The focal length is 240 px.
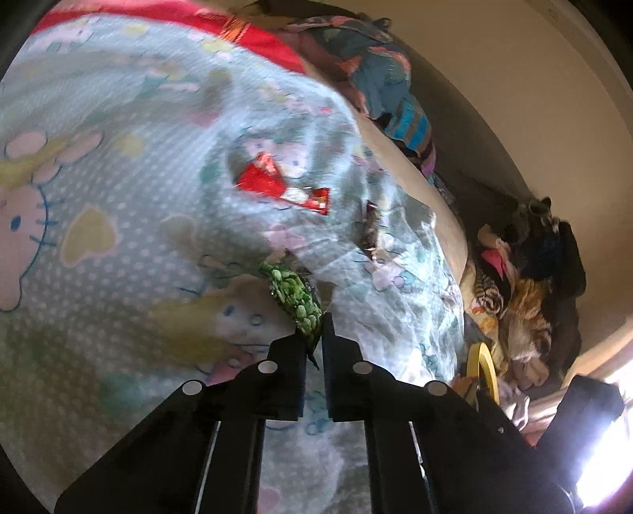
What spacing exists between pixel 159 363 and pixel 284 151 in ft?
0.72

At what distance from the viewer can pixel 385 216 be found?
32.2cm

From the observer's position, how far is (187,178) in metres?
0.13

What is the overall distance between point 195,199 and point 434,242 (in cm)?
36.5

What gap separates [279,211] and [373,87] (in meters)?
0.88

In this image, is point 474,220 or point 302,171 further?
point 474,220

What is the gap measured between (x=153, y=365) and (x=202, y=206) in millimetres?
100

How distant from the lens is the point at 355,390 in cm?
7.0

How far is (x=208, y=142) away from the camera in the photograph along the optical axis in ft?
0.49

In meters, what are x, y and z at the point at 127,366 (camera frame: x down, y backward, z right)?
(0.043, -0.069, -0.076)

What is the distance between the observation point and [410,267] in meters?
0.31

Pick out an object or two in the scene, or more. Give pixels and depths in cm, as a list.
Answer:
- bed (165, 231): 10.9 cm
- green pea snack wrapper (297, 297): 9.9 cm
- Hello Kitty blanket (119, 237): 8.3 cm
- red wrapper (283, 188): 18.4 cm

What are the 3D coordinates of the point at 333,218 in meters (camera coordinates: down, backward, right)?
(-0.045, -0.258, 0.021)

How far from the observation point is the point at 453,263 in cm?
61.3

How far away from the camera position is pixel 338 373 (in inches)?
3.02

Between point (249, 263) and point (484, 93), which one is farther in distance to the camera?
point (484, 93)

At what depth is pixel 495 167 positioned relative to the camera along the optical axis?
1.19 metres

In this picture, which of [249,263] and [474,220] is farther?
[474,220]
